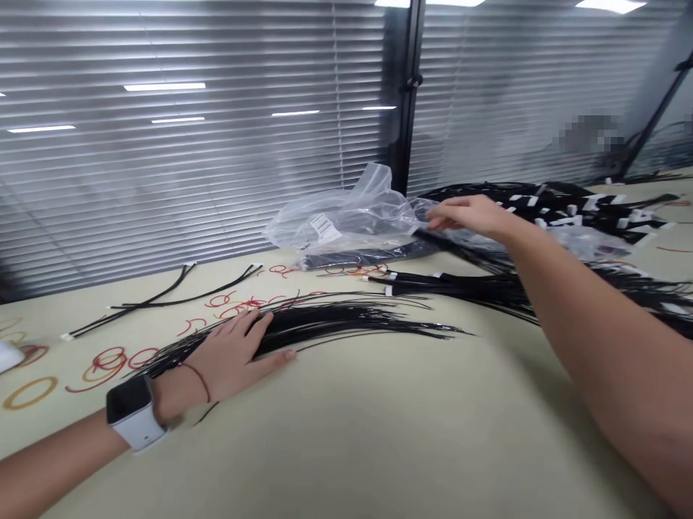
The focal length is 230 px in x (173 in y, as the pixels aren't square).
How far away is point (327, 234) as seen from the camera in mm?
458

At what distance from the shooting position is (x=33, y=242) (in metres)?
0.331

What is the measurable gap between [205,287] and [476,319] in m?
0.423

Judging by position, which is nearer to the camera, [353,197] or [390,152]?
[353,197]

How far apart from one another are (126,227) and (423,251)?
0.663m

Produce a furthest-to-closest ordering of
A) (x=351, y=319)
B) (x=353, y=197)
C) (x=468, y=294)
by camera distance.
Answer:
(x=353, y=197), (x=468, y=294), (x=351, y=319)

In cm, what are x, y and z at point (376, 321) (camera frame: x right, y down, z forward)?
(3.4, 10.4, 30.7)

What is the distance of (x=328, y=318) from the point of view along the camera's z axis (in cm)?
30.9

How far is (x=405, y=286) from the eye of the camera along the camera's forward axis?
0.393m

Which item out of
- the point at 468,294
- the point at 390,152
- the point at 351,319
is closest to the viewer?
the point at 351,319

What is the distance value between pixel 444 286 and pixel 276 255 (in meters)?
0.333

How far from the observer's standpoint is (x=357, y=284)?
401 mm

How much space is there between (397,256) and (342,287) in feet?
0.486

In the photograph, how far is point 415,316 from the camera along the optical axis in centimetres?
32.5

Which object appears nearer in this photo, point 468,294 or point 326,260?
point 468,294

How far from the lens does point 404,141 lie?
63.1 centimetres

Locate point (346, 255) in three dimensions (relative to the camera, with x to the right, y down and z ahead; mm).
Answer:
(-3, -10, 472)

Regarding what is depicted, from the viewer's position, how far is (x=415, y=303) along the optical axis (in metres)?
0.356

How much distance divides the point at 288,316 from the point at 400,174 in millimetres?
607

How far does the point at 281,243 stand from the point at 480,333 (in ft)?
1.344

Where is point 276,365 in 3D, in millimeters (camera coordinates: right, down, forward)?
(-73, 149, 230)

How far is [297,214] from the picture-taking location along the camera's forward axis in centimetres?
50.4
